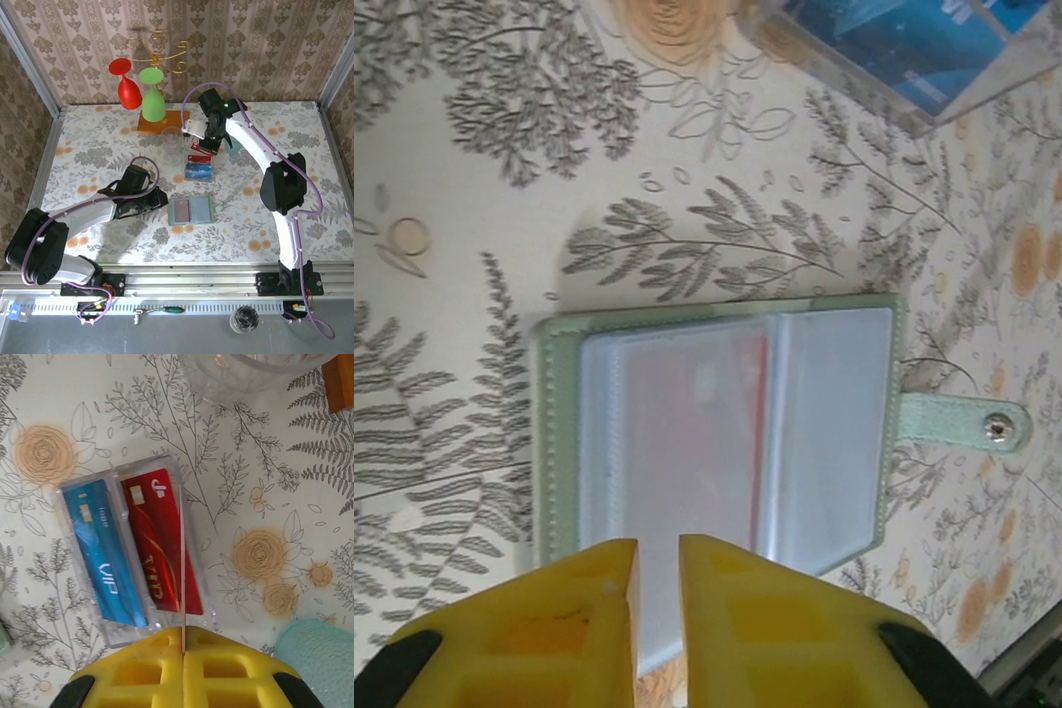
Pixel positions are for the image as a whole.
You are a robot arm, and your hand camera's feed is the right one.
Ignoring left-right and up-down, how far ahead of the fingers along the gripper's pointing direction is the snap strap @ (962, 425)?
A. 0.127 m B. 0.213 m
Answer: A. 0.127 m
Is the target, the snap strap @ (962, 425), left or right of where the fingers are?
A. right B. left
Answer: A. right
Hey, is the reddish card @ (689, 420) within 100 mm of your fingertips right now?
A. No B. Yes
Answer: B. Yes
